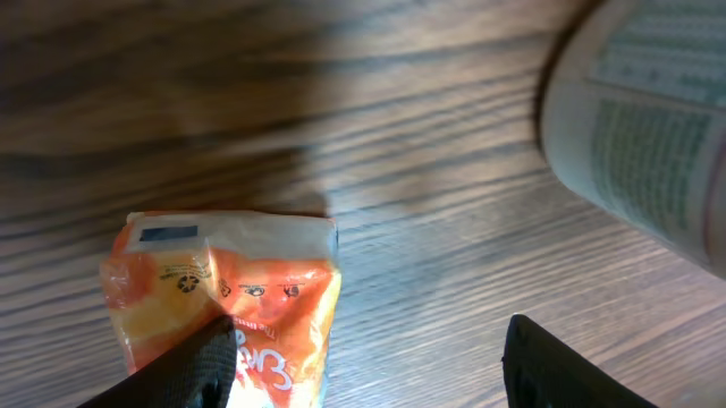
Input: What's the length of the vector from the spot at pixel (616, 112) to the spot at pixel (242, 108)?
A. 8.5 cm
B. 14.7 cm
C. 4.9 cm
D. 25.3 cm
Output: A.
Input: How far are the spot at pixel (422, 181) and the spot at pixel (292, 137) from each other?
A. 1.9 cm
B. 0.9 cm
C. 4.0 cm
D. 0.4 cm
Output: C.
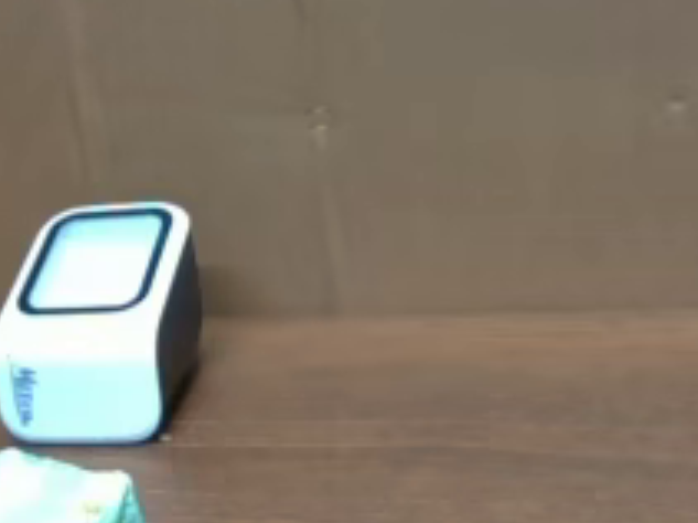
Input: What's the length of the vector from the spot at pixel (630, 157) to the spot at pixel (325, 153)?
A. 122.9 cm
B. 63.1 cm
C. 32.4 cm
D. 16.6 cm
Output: D.
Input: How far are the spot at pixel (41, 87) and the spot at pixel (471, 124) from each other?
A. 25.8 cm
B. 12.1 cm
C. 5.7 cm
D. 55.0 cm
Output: A.
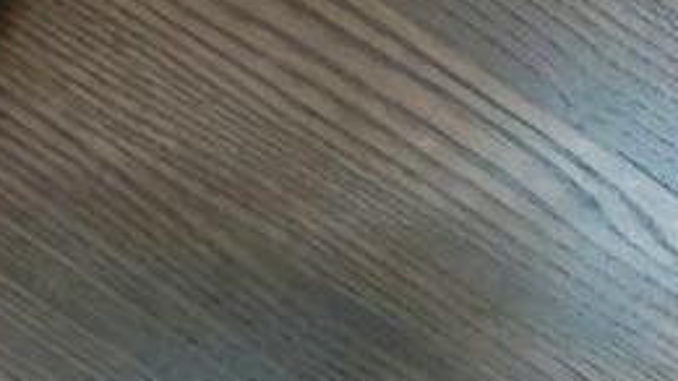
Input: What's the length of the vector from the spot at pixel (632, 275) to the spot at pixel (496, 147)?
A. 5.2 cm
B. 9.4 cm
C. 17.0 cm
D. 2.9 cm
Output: A.
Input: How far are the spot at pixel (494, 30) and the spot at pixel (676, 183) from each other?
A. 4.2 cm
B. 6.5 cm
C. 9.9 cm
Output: B.
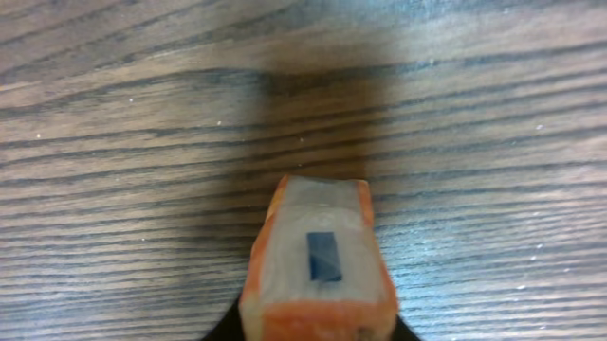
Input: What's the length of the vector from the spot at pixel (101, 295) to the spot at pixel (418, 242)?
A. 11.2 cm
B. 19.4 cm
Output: A.
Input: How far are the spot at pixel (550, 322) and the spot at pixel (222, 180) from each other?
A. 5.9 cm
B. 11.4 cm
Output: B.
